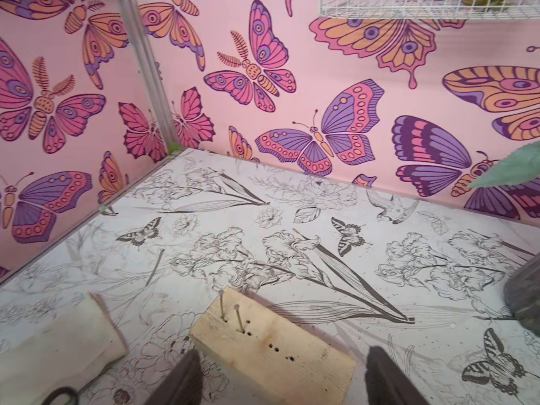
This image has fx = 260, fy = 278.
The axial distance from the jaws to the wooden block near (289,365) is 14.2 cm.
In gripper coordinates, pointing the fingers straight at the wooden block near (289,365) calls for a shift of 0.4 cm right and 20.1 cm down.
